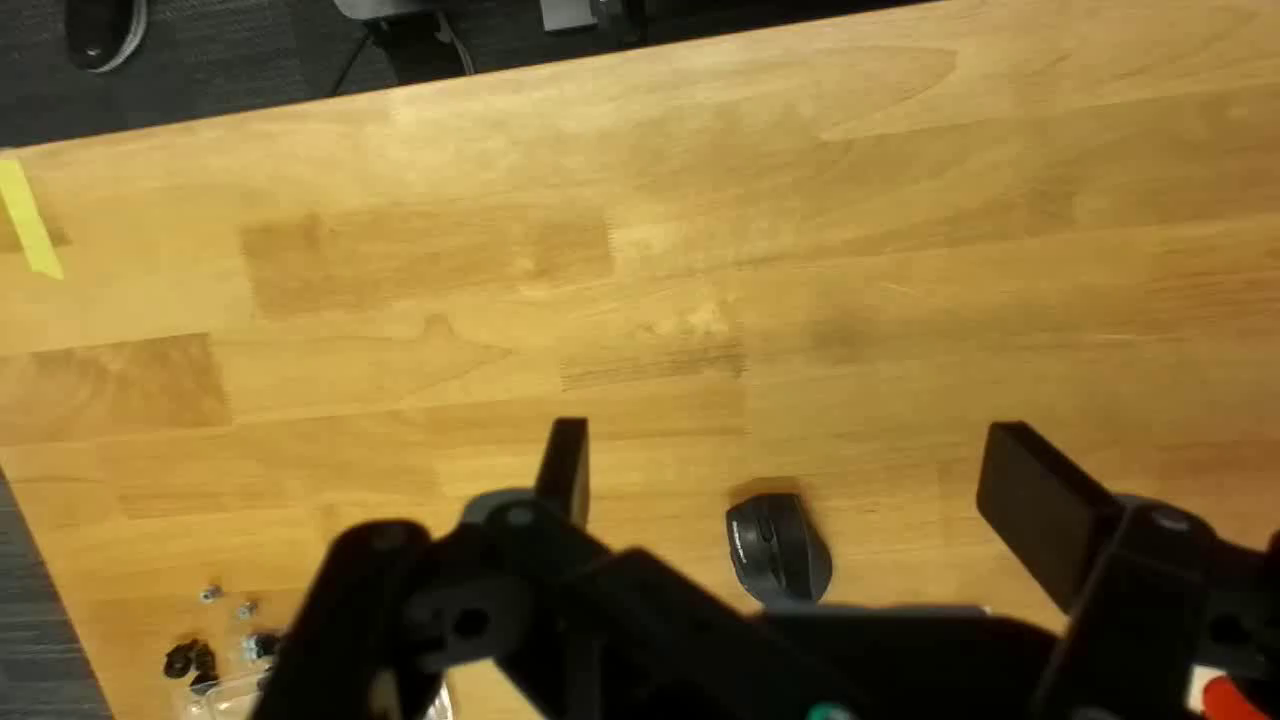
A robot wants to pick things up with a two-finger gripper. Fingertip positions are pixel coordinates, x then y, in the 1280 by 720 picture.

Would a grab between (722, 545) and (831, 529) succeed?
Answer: Yes

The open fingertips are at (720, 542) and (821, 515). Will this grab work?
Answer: Yes

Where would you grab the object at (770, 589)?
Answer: [[718, 549], [836, 532]]

